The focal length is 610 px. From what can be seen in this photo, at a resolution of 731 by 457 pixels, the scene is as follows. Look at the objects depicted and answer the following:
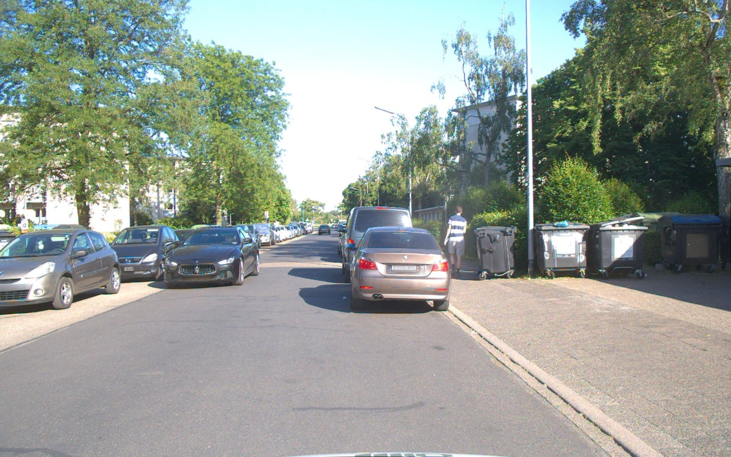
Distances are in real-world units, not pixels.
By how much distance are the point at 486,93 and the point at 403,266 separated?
33.4m

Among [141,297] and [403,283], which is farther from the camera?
[141,297]

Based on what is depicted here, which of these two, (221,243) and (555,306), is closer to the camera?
(555,306)

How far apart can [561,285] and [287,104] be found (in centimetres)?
6592

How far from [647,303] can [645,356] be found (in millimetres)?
4076

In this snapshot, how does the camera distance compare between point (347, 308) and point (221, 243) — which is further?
point (221, 243)

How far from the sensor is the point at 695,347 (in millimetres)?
7189

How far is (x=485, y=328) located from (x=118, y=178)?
24920 millimetres

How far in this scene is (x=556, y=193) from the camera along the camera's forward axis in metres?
16.3

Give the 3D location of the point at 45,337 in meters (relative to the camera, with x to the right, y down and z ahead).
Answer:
(-4.53, 1.50, 8.55)

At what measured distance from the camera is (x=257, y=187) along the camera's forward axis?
6985cm

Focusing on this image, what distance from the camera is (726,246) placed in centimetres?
1628

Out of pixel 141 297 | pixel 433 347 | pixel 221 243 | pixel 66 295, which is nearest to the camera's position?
pixel 433 347

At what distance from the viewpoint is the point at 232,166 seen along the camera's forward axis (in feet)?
227

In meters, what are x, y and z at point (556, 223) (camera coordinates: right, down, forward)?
(4.56, -0.03, 15.17)

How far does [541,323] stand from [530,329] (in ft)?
1.78

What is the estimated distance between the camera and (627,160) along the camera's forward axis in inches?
1794

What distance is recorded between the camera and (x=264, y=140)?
7281 cm

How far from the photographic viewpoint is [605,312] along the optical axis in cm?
988

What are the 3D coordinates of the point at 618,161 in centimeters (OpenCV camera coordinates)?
(1842, -452, 4590)

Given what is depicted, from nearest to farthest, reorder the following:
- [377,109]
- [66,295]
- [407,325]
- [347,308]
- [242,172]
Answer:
[407,325], [347,308], [66,295], [377,109], [242,172]

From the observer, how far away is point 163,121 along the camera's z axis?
31775 millimetres

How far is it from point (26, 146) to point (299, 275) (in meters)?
17.1
